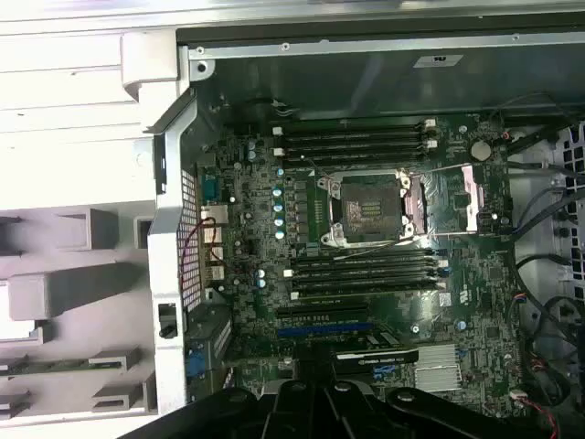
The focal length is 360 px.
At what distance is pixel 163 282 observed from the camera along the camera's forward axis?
203mm

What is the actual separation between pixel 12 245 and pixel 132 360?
17.0 cm

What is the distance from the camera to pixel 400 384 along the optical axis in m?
0.35

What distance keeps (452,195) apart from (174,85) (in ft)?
0.92

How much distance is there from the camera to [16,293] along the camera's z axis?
0.23 meters

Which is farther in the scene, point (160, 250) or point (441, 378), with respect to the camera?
point (441, 378)

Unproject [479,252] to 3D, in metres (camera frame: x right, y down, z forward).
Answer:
(0.188, 0.029, 0.360)

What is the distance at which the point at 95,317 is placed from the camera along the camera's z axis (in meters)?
0.36

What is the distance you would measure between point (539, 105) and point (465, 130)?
0.07 meters

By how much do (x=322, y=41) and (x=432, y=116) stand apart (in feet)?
0.65

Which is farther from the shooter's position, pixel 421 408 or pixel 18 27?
pixel 18 27

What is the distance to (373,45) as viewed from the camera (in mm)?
212

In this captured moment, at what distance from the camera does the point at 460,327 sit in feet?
1.15

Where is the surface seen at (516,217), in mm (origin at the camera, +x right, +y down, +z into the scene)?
(236, -7, 376)

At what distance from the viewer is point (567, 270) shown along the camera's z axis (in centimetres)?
36.9

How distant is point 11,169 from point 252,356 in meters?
0.31

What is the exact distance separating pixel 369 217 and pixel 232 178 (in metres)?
0.14

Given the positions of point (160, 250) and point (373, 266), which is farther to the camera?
point (373, 266)

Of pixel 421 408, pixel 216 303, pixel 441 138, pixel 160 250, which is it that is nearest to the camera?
pixel 421 408

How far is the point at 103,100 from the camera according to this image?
1.234 feet

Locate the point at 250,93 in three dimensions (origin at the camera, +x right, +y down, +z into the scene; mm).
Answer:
(-33, -103, 285)

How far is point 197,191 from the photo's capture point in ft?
1.07

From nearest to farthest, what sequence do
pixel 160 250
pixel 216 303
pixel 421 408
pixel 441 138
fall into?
pixel 421 408 → pixel 160 250 → pixel 216 303 → pixel 441 138
